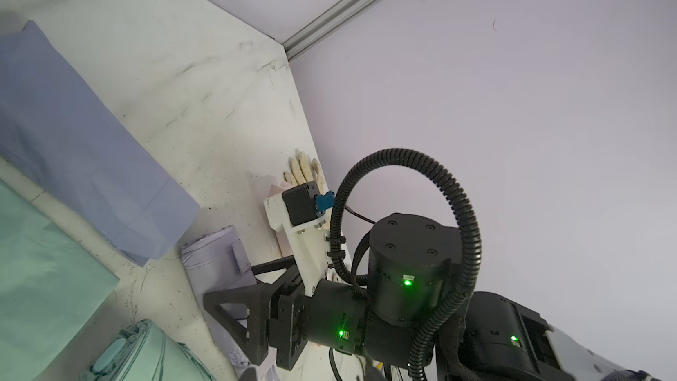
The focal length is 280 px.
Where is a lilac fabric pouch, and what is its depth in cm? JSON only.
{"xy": [5, 82], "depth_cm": 17.9}
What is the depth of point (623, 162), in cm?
47.6
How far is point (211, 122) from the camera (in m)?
0.361
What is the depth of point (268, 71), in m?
0.520
